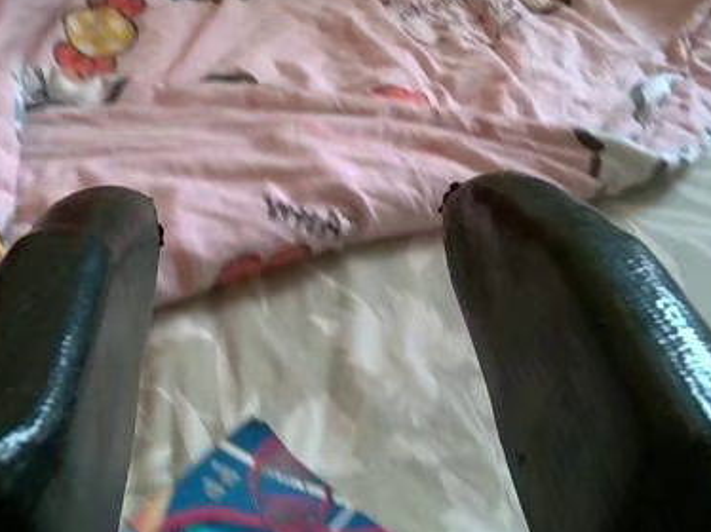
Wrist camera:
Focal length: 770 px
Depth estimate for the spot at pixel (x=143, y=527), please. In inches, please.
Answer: The range from the camera to the spot at pixel (x=143, y=527) is 14.6 inches.
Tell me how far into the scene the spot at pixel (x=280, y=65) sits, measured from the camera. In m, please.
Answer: Relative to the camera, the spot at pixel (x=280, y=65) sits at a depth of 0.685 meters.
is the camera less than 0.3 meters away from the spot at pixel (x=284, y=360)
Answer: nope
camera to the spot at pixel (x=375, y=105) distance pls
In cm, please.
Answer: The spot at pixel (x=375, y=105) is at a depth of 62.4 centimeters.
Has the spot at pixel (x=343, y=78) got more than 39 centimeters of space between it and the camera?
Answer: yep
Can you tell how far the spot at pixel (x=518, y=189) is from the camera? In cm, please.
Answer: The estimated depth of the spot at pixel (x=518, y=189) from the camera is 9.0 centimeters.
